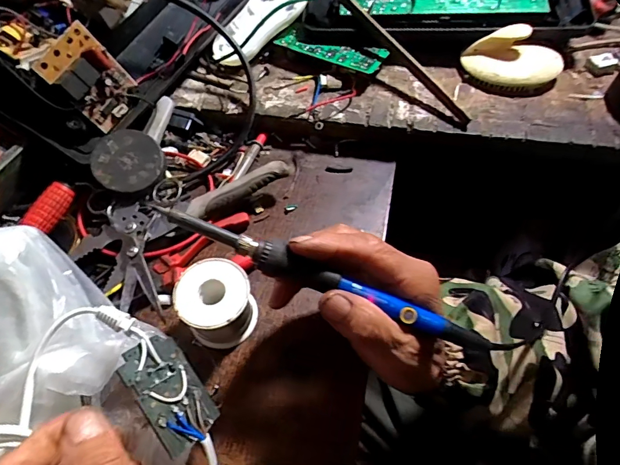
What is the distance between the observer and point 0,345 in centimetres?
23.2

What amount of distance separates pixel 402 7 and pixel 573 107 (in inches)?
7.71

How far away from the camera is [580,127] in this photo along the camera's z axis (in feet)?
1.246

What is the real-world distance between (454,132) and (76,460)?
0.365 m

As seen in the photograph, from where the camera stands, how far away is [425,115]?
0.393 metres

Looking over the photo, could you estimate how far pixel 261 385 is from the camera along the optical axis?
29.8 centimetres

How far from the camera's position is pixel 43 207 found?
0.342 metres

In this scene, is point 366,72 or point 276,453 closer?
point 276,453

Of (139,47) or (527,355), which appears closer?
(527,355)

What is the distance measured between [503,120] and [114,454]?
1.295ft

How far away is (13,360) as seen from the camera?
0.774ft

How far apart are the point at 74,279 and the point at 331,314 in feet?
0.544

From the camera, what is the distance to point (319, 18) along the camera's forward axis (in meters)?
0.450

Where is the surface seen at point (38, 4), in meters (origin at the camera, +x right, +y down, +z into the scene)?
(-0.238, -0.199, 0.362)

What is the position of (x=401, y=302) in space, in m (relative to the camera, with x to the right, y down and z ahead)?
(0.055, 0.042, 0.245)

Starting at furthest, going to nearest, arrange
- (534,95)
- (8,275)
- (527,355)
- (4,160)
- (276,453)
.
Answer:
(534,95), (4,160), (527,355), (276,453), (8,275)

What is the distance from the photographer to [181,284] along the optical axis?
28.9 centimetres

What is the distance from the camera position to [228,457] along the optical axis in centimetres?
27.6

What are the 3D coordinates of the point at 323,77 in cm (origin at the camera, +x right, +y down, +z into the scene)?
(1.3, -15.5, 41.3)

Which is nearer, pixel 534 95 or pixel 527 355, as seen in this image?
pixel 527 355

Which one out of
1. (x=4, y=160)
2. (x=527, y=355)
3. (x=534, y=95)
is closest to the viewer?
(x=527, y=355)

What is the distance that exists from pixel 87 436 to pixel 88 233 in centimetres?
20.3

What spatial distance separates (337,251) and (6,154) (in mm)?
311
